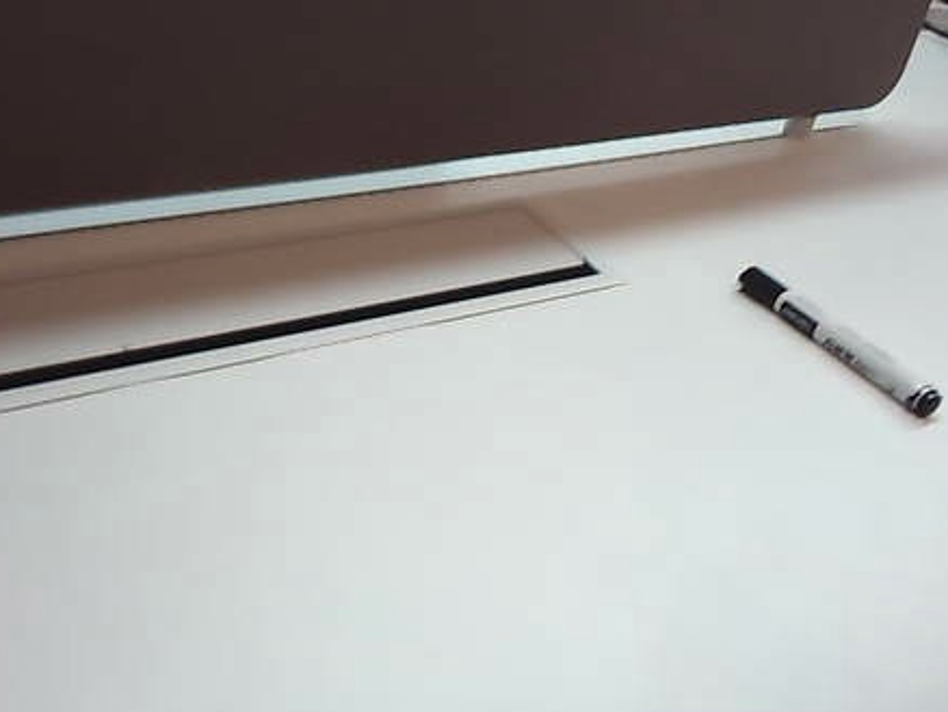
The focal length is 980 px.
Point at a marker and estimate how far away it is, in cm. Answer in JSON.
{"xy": [808, 319], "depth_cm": 58.8}
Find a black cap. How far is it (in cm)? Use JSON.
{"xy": [754, 280], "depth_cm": 61.5}
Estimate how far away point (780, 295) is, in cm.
60.3
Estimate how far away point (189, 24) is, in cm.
51.3
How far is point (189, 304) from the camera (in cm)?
53.2
